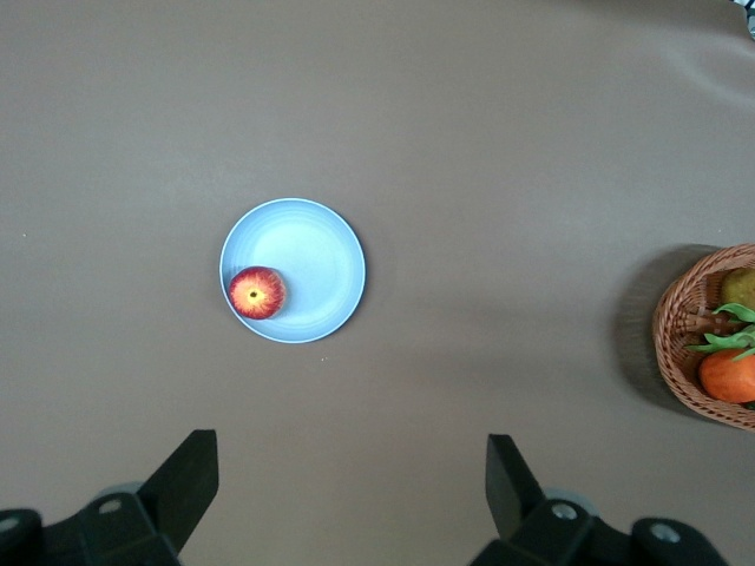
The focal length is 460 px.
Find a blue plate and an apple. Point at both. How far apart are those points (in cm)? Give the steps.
Blue plate: pixel (295, 236), depth ≈ 63.6 cm
Apple: pixel (255, 289), depth ≈ 58.7 cm
Offset in the image plane ≈ 8.5 cm
Depth offset = 63.6 - 58.7 = 4.9 cm
Total distance = √(offset in the image plane² + depth offset²) = √(8.5² + 4.9²) = 9.8 cm
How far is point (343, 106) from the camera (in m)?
0.626
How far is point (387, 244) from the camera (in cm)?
64.6
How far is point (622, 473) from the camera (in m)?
0.687
